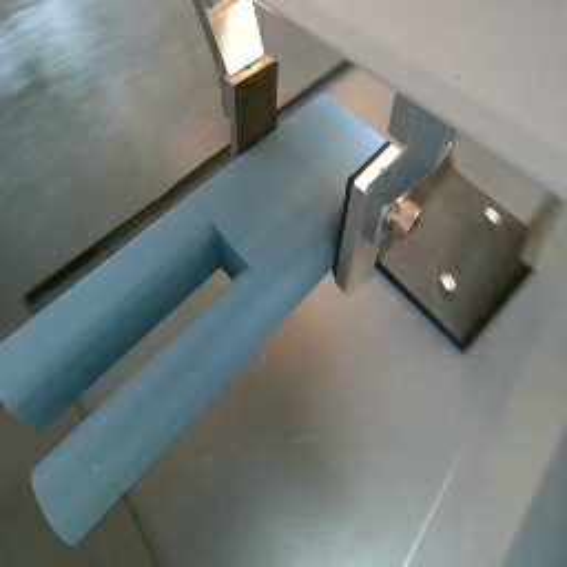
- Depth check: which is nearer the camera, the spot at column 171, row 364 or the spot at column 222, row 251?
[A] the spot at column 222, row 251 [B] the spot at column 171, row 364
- B
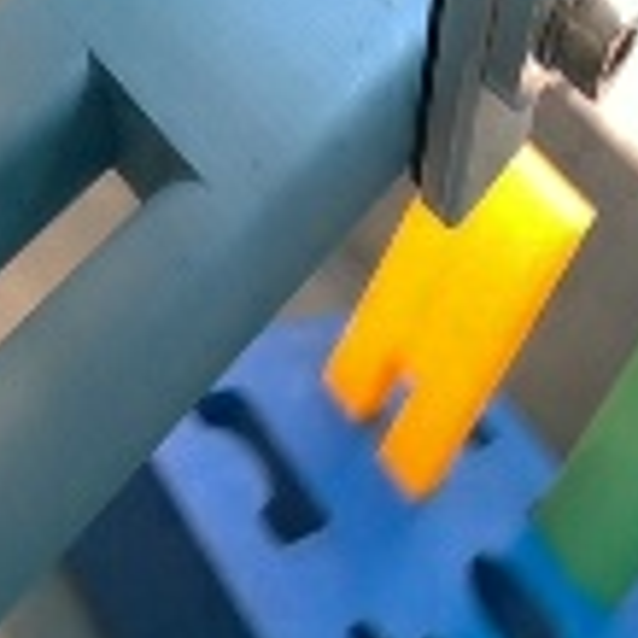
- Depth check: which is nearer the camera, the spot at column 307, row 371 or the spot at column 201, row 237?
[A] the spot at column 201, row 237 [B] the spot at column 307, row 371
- A
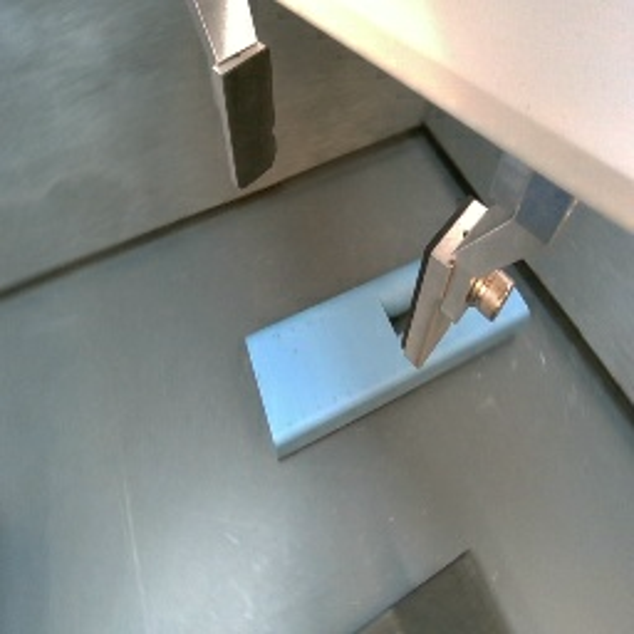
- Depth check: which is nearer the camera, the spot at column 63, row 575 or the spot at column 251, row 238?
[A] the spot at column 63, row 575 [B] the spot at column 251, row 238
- A
